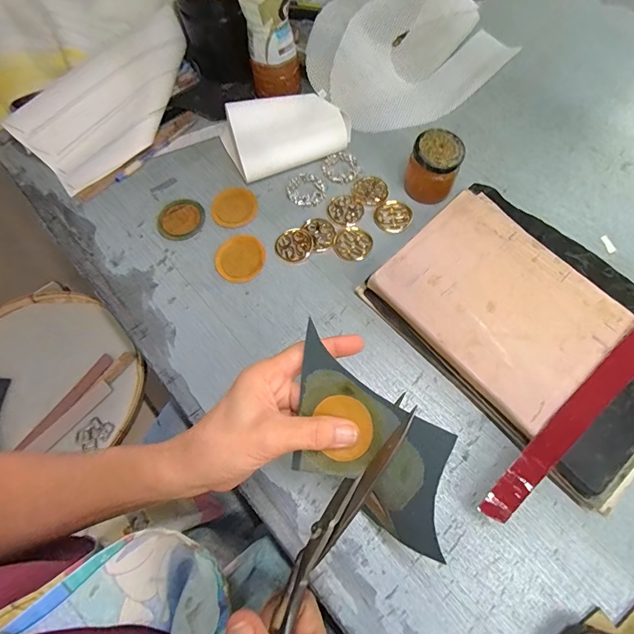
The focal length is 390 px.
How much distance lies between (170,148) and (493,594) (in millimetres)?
626

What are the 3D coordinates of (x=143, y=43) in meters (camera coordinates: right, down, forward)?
(-0.232, -0.370, 0.531)

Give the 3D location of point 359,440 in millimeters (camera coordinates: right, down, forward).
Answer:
(32, 89, 282)

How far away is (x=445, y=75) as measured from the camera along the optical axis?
549 millimetres

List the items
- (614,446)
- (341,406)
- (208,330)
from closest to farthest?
1. (341,406)
2. (614,446)
3. (208,330)

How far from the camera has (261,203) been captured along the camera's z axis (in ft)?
1.646

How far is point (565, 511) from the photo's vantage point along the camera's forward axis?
0.350 m

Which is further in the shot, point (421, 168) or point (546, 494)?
point (421, 168)

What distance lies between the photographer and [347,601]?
340mm

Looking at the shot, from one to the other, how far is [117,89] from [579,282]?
61.3cm

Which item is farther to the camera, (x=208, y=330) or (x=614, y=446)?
(x=208, y=330)

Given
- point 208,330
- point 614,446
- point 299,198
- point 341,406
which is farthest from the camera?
point 299,198

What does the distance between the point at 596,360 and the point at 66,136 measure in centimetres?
67.2

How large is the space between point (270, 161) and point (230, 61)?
0.652 ft

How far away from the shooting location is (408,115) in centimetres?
54.2

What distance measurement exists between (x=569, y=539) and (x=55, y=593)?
391mm

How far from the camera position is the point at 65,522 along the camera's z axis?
11.66 inches

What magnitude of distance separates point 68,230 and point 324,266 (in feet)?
1.062

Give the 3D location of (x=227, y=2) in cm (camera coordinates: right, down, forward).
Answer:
(-11.3, -40.4, 49.8)

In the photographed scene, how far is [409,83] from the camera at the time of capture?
53.9 cm

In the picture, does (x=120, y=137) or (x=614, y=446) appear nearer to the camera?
(x=614, y=446)

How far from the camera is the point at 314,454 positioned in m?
0.289

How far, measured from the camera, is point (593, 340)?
36.3cm
